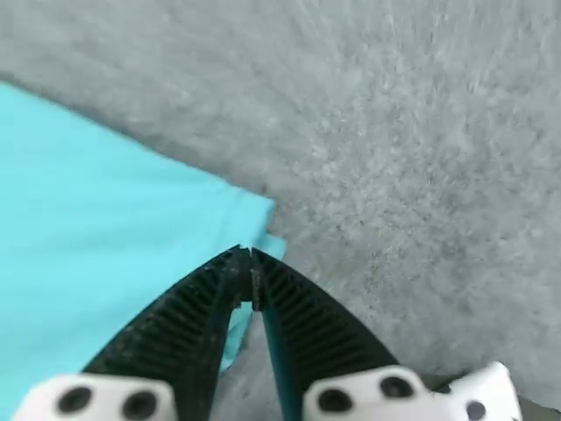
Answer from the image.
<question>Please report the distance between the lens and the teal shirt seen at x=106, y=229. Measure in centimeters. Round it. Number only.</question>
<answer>17</answer>
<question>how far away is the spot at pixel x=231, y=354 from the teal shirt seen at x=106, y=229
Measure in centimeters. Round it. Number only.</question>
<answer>8</answer>
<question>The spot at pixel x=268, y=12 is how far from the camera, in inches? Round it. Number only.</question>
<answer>7</answer>
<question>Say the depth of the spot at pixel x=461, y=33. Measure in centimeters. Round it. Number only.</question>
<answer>19</answer>
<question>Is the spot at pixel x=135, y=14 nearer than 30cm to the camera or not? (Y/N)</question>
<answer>Y.</answer>
